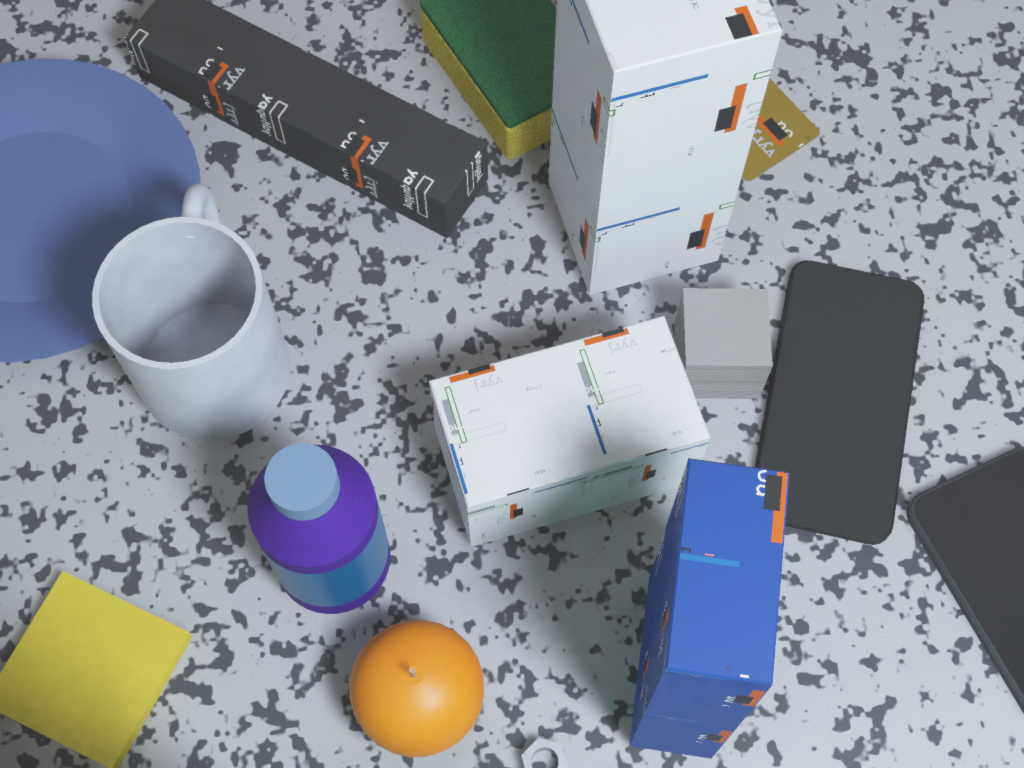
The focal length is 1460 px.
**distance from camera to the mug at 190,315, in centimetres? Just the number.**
76.6

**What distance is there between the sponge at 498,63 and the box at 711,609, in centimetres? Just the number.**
37.0

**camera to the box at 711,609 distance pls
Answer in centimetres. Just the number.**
53.1

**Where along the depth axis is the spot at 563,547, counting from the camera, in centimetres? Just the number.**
72.1

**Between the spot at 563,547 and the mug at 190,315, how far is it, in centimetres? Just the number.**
23.1

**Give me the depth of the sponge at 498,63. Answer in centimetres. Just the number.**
78.7

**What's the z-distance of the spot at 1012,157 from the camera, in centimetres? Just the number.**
80.8

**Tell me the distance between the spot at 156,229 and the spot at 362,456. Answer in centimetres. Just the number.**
15.2

